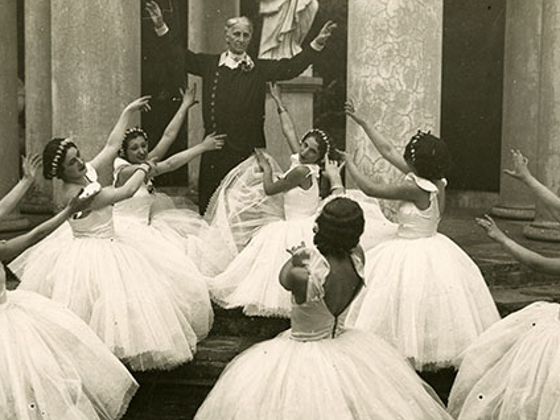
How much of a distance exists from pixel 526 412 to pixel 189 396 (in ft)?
7.46

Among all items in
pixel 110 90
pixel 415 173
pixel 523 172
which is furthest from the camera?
pixel 110 90

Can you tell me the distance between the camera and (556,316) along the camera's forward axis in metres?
5.00

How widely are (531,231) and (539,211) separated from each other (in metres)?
0.26

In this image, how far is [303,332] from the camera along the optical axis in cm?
449

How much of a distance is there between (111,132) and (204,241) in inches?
44.7

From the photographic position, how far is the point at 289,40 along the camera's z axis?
9.47 m

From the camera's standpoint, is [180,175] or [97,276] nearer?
[97,276]

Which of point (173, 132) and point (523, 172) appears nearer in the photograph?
point (523, 172)

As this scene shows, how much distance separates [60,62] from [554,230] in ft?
16.3

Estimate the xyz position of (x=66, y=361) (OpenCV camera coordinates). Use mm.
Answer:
(-1136, 805, 5000)

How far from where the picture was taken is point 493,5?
599 inches

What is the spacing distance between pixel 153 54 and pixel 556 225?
757 centimetres

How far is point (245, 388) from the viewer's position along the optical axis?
14.4 ft

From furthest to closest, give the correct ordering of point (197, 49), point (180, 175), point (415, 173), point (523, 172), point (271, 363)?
1. point (180, 175)
2. point (197, 49)
3. point (415, 173)
4. point (523, 172)
5. point (271, 363)

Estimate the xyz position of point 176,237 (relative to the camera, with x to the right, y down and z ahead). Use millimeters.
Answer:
(-807, 211, 7296)

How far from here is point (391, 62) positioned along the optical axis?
23.3 ft

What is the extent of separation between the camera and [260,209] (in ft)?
25.5

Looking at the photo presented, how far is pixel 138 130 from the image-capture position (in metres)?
7.51

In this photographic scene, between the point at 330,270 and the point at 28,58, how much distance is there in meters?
8.75

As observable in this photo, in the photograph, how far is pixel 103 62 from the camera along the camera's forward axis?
7.75 meters

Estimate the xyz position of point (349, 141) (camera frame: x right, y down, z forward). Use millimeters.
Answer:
(556, -546, 7506)

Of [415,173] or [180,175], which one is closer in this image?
[415,173]
